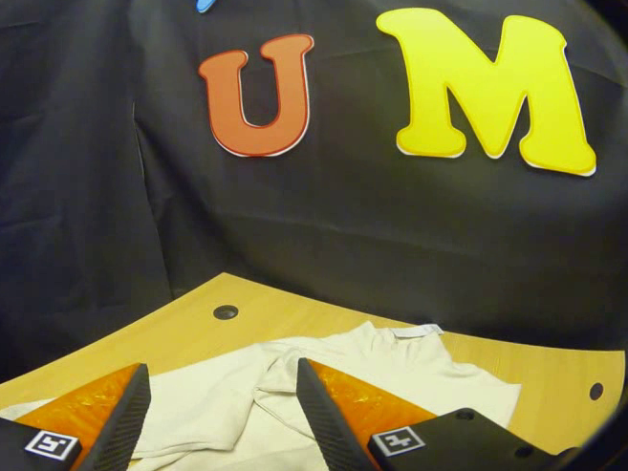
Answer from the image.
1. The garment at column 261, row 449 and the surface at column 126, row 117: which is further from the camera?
the surface at column 126, row 117
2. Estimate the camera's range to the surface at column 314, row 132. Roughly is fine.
roughly 0.57 m
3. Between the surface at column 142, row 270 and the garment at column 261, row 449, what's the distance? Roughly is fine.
roughly 0.81 m
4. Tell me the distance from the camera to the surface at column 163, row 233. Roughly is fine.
roughly 0.92 m
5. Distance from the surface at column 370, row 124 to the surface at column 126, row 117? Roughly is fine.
roughly 0.76 m
